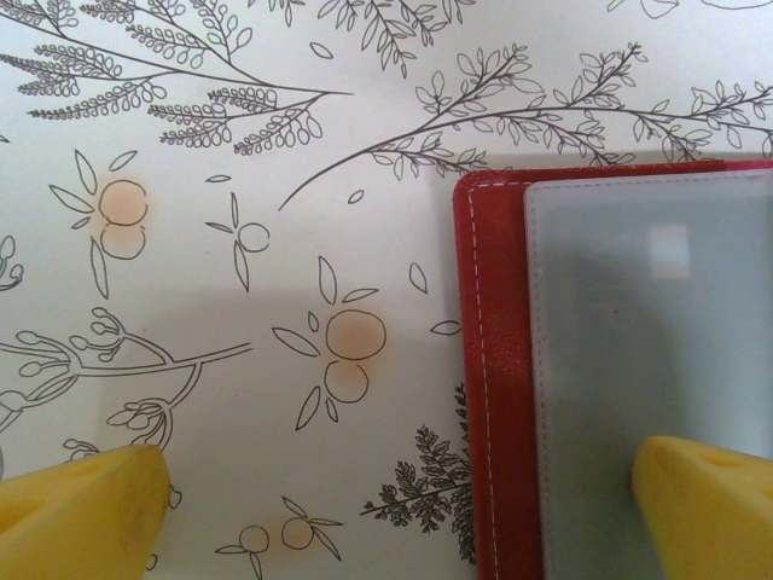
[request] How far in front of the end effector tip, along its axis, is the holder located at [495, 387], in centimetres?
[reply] 0.6
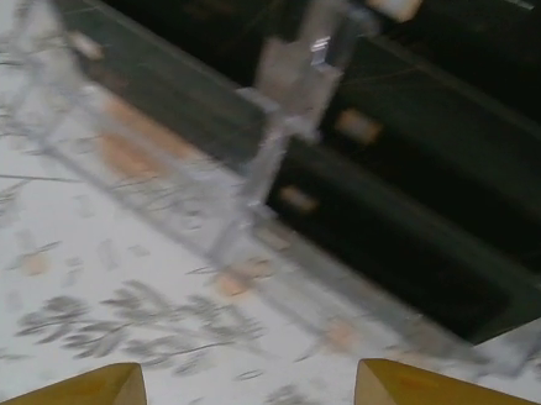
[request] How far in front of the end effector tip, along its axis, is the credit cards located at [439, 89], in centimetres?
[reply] 4.7
